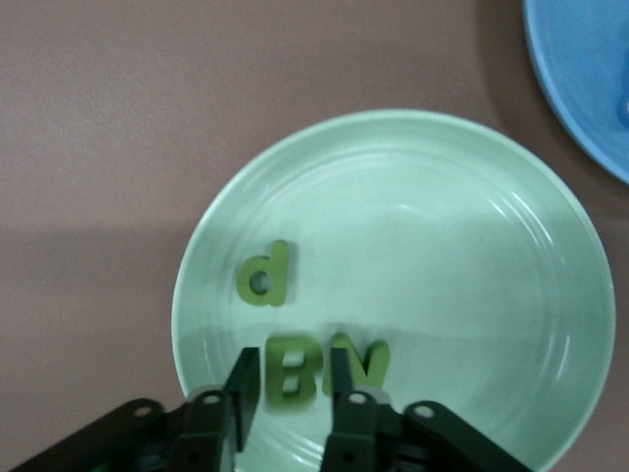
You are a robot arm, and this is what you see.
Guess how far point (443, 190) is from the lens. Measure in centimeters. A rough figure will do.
18 cm
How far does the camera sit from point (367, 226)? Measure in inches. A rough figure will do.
7 in
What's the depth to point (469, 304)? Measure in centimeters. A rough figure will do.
19 cm
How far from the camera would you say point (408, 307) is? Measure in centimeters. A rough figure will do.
19 cm
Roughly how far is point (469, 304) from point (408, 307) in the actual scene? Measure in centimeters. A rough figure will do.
3 cm
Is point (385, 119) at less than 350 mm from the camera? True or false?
true
